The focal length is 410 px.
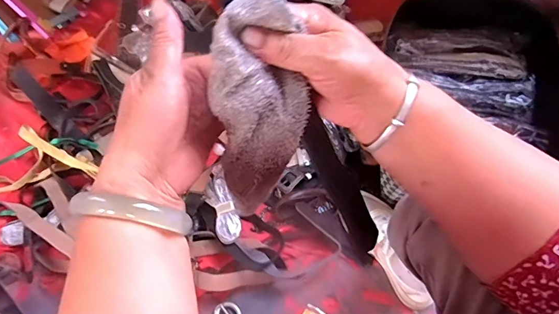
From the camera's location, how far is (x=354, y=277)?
808 millimetres

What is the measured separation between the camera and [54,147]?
76.0 centimetres

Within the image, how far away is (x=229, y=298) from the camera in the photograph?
0.771 metres

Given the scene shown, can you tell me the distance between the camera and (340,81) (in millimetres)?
264

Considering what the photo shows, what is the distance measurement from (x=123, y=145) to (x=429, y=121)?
20.3cm

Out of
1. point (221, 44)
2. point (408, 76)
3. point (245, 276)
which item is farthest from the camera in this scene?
point (245, 276)

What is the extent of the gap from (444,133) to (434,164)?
0.023m

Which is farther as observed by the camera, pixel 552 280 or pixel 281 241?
pixel 281 241

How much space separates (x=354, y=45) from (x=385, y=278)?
64.0 cm

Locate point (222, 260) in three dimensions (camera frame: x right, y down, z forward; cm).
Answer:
(-10.8, 19.2, 78.2)

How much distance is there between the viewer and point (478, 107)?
2.736 ft

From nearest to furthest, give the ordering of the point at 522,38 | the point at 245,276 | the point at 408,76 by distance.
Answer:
the point at 408,76, the point at 245,276, the point at 522,38

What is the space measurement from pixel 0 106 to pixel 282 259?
26.85 inches

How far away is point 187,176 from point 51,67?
75.4 cm

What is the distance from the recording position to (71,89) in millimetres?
891

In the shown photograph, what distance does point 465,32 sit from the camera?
861 mm

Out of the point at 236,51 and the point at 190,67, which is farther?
the point at 190,67

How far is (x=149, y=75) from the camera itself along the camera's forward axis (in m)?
0.255

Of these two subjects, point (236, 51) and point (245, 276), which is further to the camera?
point (245, 276)

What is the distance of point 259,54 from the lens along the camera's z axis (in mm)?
260

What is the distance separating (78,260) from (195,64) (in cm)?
14.6

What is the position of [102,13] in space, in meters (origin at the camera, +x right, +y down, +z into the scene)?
(-0.440, -0.358, 0.995)

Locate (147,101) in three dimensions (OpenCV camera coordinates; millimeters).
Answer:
(-80, -34, 248)
